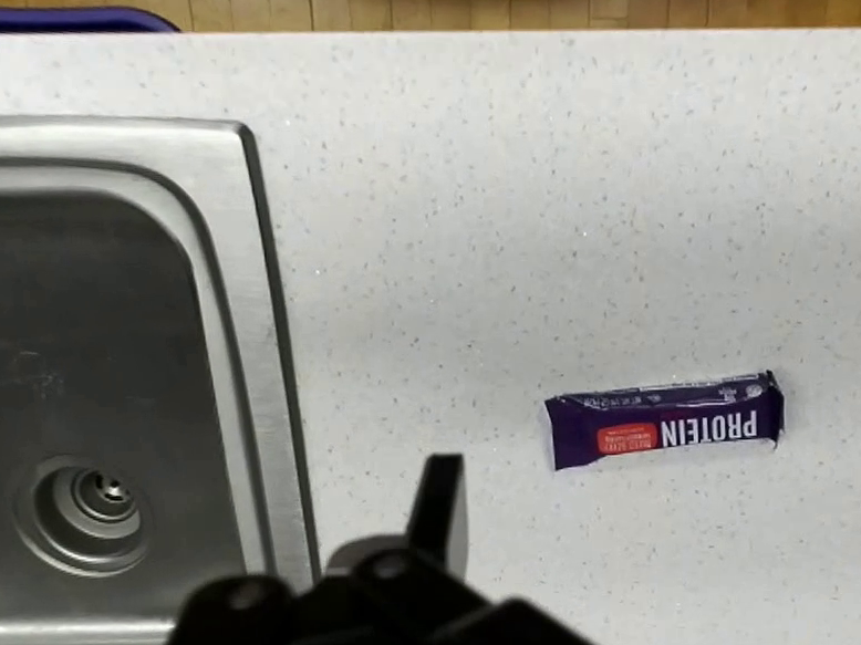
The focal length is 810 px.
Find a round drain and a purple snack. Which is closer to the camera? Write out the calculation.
Round drain: at (78, 510), depth ≈ 69.8 cm
Purple snack: at (639, 418), depth ≈ 47.8 cm
Comparison: 47.8 < 69.8
Closer to the camera: purple snack
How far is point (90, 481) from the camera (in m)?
0.691
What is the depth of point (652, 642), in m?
0.567
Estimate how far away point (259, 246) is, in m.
0.446
